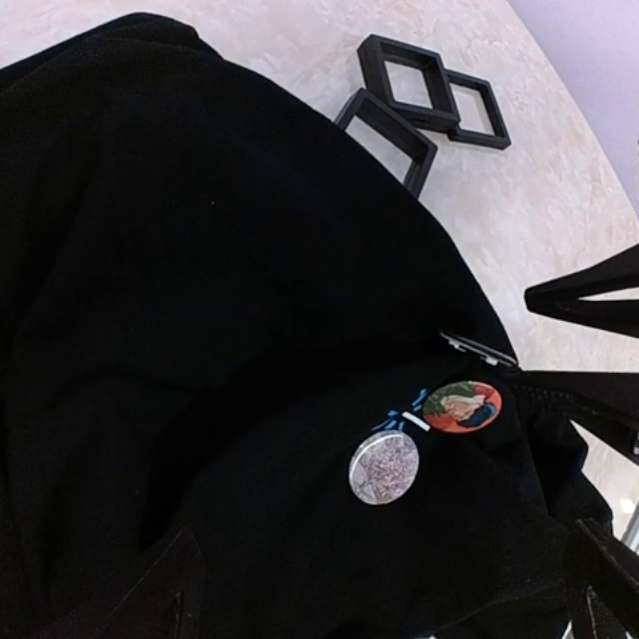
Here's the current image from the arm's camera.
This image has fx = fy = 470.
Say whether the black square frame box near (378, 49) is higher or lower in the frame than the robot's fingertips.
higher
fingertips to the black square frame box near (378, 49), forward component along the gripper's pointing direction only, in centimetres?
29.6 cm
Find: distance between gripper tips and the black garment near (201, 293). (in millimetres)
150 mm
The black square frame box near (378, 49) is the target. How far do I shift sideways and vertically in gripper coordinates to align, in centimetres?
0.2 cm to the right, then 13.5 cm up
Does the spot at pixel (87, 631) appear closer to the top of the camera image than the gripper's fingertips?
no
